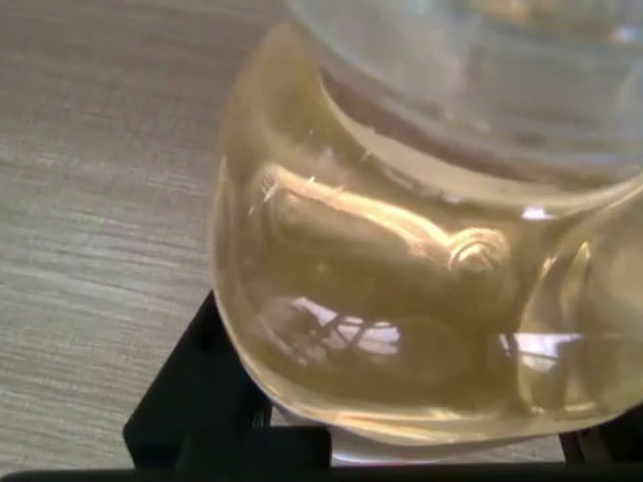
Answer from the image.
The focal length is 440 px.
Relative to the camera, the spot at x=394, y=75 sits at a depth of 22.1 cm.
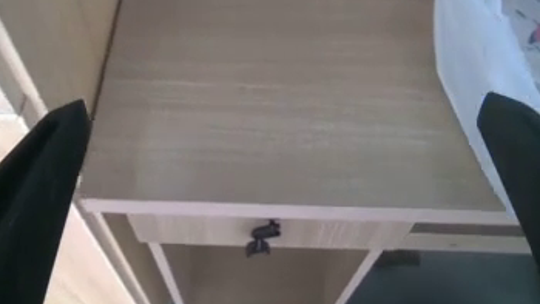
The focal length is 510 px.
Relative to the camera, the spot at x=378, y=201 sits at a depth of 43.5 cm.
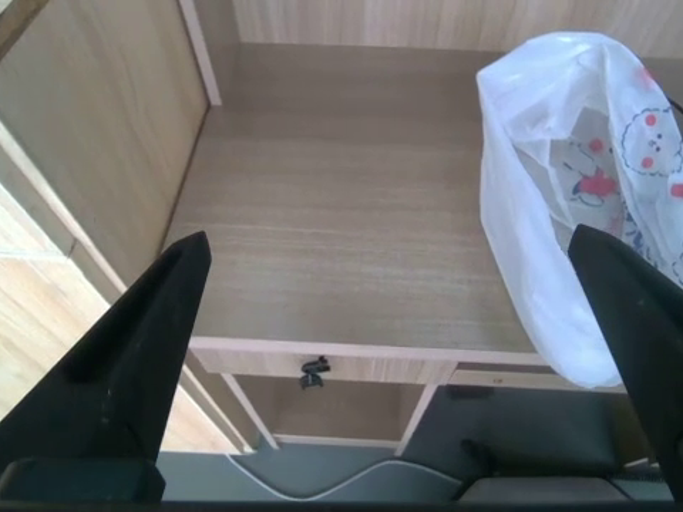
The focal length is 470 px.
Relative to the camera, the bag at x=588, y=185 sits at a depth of 51.9 cm.
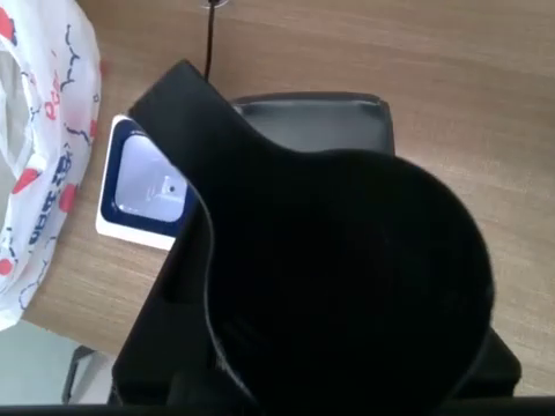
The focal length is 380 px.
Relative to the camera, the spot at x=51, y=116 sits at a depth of 32.8 cm.
